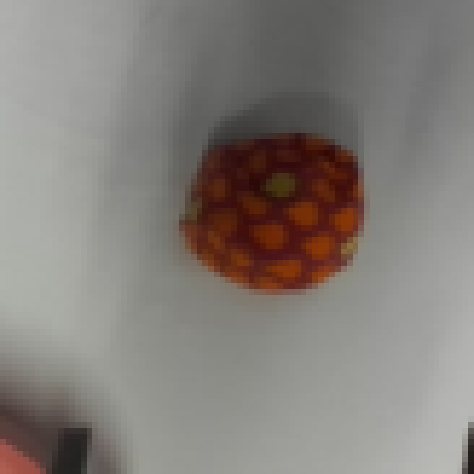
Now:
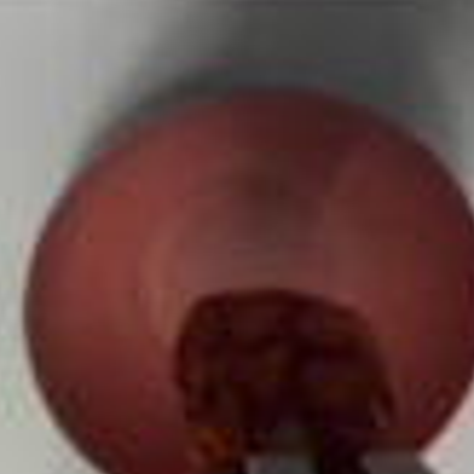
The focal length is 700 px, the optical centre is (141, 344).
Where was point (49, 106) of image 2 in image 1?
out of view
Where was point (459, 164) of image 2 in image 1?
[115, 428]
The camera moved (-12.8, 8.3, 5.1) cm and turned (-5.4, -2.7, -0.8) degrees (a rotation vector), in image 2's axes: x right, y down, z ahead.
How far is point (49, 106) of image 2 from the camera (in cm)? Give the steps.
Same point in image 1: out of view, so can't triangulate
Depth by eye: about 29.0 cm
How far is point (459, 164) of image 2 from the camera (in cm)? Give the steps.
Same point in image 1: (115, 428)
Lens distortion: small
Without the rotation = (115, 428) rotated by (5.4, 2.7, 0.8) degrees = (147, 361)
Shift in x = 147 - 459 = -312 px
Pixels from centre = 147 - 141 = 6 px
Depth = (focal length * move right - pixels from centre * move ahead) / shift = (700 * (-12.8) - 6 * 5.1) / (-312) = (-8960 - 30.6) / (-312) = -8990.6 / (-312) = 28.8 cm
